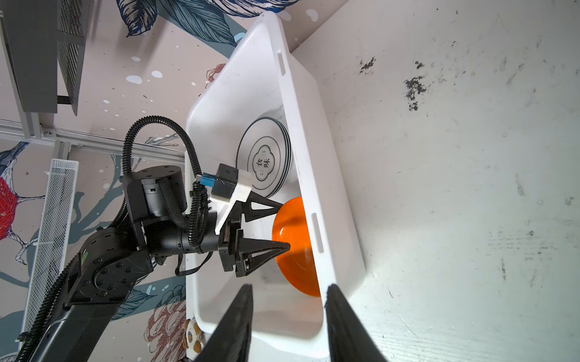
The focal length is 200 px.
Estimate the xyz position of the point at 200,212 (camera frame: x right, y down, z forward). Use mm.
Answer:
(-125, 46, 287)

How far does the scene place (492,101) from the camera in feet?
0.77

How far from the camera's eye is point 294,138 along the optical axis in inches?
9.57

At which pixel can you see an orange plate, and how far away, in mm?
[296,250], 378 mm

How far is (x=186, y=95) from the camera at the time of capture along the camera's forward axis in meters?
0.58

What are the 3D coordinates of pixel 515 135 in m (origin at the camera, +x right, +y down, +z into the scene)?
(0.245, -0.043, 0.220)

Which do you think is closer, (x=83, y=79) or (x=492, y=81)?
(x=492, y=81)

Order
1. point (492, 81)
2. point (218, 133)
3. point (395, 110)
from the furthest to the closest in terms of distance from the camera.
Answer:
1. point (218, 133)
2. point (395, 110)
3. point (492, 81)

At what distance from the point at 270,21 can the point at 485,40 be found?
27.3 cm

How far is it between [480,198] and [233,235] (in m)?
0.32

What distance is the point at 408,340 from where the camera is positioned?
26.9cm

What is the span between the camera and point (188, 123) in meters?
0.48

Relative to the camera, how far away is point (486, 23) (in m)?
0.24

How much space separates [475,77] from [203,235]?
1.322ft

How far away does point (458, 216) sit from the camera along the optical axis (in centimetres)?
24.6

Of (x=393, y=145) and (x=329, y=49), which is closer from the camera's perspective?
(x=393, y=145)

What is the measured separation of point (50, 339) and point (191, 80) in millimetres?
514

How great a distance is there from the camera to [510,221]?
0.22 metres
